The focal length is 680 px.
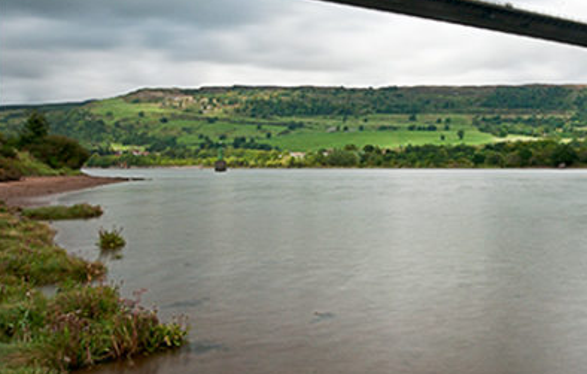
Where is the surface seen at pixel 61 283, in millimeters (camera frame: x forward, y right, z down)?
(12349, -3660, 1594)

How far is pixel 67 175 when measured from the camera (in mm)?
65673

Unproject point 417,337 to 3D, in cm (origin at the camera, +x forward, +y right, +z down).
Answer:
(901, 171, 203)

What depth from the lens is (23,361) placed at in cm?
770

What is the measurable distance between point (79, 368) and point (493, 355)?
4666 millimetres

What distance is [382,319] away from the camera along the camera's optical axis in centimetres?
1021

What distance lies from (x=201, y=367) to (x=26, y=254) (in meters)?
7.17

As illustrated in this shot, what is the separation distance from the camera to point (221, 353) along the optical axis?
338 inches

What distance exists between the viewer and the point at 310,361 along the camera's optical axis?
319 inches

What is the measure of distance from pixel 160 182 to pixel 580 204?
50.0 meters

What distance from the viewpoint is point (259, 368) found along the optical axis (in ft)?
25.9

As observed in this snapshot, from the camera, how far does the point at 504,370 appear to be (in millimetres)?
7349

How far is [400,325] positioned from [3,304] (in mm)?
5290

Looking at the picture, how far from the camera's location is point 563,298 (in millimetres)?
11130

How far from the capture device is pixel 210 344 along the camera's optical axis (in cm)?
905

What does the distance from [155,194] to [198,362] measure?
41875 mm

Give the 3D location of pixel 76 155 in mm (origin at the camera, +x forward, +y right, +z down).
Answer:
(73910, -20684, -3197)
